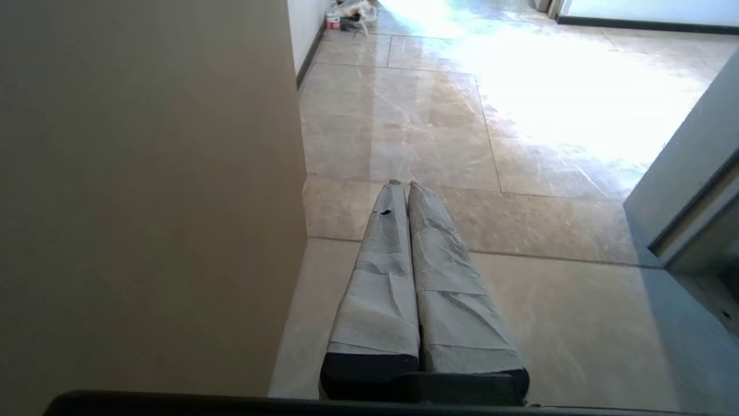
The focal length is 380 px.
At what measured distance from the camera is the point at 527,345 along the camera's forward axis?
0.813 m

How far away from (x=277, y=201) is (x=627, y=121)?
1.479m

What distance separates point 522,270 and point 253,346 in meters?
0.675

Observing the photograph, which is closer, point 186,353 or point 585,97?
point 186,353

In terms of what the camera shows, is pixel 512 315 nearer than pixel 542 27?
Yes

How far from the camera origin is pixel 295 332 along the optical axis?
0.818 m

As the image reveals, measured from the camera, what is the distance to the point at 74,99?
0.238 meters

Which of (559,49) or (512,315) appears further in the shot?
(559,49)

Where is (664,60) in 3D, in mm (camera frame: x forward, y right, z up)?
(1916, 1529, 785)

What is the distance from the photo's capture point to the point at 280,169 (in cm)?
70.8

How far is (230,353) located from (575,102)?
1642mm

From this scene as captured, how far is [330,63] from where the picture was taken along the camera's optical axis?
176.0cm

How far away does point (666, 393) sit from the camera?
2.460 ft

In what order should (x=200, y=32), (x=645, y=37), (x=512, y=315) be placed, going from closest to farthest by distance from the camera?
(x=200, y=32) → (x=512, y=315) → (x=645, y=37)

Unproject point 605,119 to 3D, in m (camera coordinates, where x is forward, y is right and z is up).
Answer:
(1.487, 0.950, 0.372)

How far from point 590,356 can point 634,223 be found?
49.7cm

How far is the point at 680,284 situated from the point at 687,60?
5.367ft

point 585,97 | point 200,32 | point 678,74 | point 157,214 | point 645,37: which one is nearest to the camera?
point 157,214

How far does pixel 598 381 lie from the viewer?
760 mm

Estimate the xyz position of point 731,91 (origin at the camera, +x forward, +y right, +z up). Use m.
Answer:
(0.807, 0.789, 0.264)

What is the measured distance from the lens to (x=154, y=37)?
31.4 centimetres

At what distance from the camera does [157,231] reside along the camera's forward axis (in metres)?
0.337

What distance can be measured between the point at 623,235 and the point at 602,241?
7.4cm
